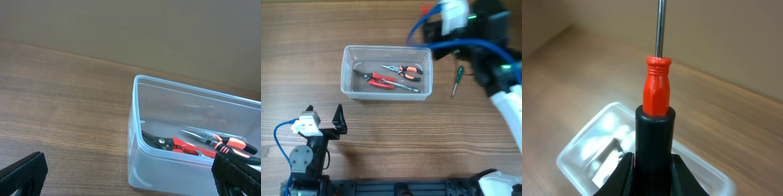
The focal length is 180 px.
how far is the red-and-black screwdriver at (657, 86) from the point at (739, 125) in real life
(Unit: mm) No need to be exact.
Roughly 450 millimetres.

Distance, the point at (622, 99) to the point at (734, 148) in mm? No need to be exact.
Roughly 341 millimetres.

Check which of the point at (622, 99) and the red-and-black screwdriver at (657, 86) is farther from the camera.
The point at (622, 99).

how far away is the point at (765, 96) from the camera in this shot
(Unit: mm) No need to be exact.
Roughly 492 millimetres.

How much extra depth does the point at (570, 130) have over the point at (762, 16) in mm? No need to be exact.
Roughly 166 millimetres.

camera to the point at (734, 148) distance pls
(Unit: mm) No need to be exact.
Roughly 426 millimetres.

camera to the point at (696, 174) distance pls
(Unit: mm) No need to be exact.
Roughly 406 millimetres.

